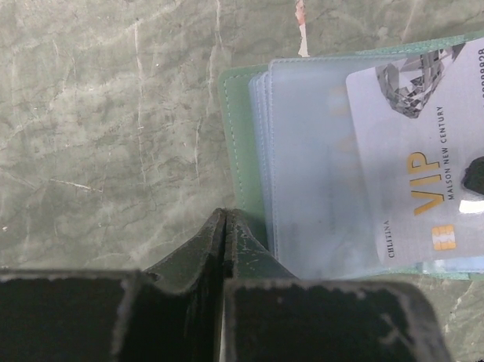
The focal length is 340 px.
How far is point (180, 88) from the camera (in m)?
0.14
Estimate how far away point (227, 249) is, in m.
0.10
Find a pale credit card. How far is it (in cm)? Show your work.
Pixel: (427, 99)
Edges: (422, 54), (445, 258)
Span in pixels = sqrt((445 - 422)**2 + (258 - 54)**2) = 205 px
Actual span ~ 8.2 cm
Distance = focal length * actual span / span in pixels = 340 * 8.2 / 205 = 13.6 cm
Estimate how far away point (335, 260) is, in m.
0.14
